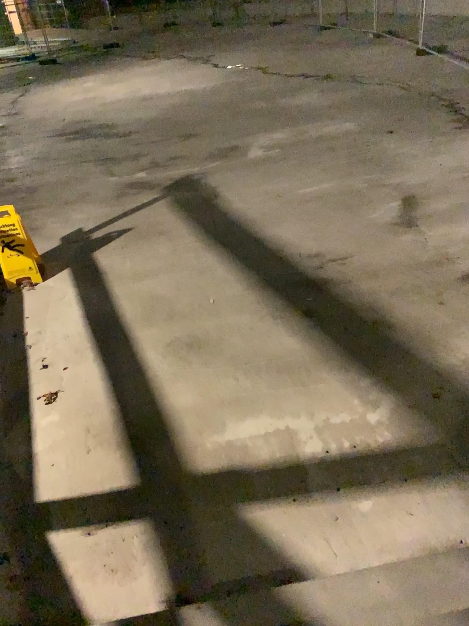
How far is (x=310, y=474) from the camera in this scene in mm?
2490

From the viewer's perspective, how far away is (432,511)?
7.48 feet

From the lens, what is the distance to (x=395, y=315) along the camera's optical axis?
3439 mm

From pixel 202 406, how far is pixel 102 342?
0.99 m

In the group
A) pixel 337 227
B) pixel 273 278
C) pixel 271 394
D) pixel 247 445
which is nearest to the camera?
pixel 247 445

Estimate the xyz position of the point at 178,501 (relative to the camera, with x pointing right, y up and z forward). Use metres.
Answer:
(-0.26, -0.93, 2.46)

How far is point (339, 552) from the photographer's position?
2152 mm

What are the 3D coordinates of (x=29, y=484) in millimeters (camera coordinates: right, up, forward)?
(-1036, -902, 2627)

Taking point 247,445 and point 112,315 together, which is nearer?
point 247,445

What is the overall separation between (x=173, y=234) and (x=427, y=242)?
7.24 feet

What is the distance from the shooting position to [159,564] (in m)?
2.20

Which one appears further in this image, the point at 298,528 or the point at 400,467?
the point at 400,467

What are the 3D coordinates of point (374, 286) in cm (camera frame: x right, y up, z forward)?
(102, 15, 375)

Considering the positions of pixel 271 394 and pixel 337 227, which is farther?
pixel 337 227

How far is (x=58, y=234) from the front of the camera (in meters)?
5.00

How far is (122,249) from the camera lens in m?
4.63

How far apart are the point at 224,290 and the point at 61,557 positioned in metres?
2.16

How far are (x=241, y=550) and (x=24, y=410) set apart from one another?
1589mm

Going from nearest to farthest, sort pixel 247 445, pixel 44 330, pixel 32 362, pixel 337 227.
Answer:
pixel 247 445, pixel 32 362, pixel 44 330, pixel 337 227

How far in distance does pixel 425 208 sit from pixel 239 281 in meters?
1.93

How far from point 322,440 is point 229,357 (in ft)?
2.85

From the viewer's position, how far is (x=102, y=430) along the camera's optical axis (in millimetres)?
2887

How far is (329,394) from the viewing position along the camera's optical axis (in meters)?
2.94
